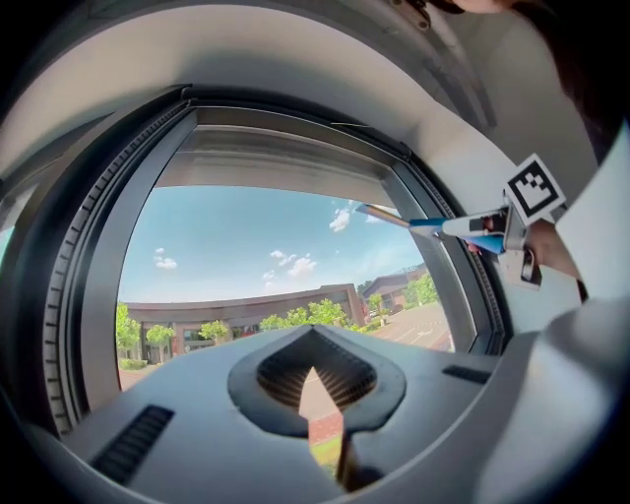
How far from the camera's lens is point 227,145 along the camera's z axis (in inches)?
14.36

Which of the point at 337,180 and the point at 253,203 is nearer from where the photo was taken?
the point at 253,203

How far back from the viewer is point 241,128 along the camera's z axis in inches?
13.71

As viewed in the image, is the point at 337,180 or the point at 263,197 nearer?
the point at 263,197

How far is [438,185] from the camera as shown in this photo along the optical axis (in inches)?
17.61

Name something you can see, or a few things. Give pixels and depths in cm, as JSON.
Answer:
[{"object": "squeegee", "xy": [433, 225], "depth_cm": 22.2}]

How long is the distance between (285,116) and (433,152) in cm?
60.4

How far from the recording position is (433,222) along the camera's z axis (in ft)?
0.725

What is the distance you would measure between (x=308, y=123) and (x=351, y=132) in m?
0.138

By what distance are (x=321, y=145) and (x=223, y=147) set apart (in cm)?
32.9

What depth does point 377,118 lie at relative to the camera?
0.450 m

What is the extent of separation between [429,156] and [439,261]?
451mm

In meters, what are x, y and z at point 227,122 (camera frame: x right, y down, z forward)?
(-0.241, -0.375, 0.317)

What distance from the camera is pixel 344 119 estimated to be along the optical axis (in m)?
0.362

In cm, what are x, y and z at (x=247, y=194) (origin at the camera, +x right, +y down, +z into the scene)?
(-17.6, -15.8, 38.2)

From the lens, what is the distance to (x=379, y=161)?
21.98 inches

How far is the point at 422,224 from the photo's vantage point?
0.773 ft
